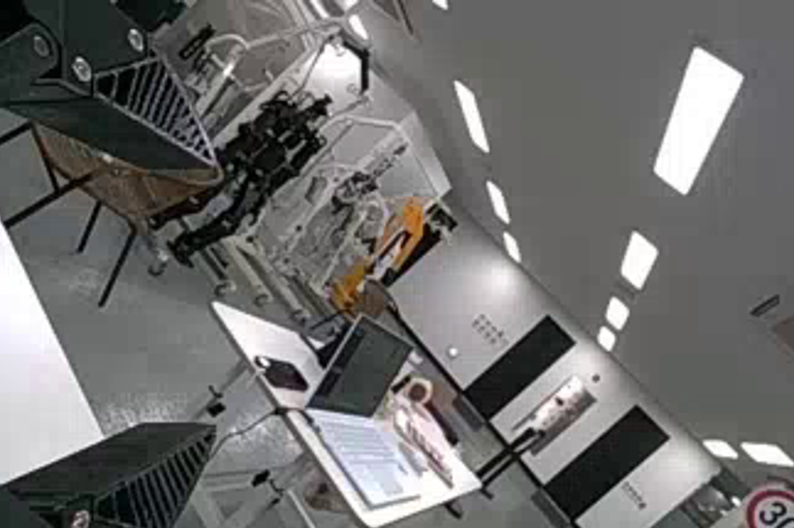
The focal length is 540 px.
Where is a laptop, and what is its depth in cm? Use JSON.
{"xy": [372, 349], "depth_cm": 123.3}
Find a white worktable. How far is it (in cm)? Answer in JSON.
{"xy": [261, 337], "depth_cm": 126.0}
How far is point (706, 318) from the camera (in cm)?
478.2
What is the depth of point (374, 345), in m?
1.228
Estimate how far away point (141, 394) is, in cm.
203.1
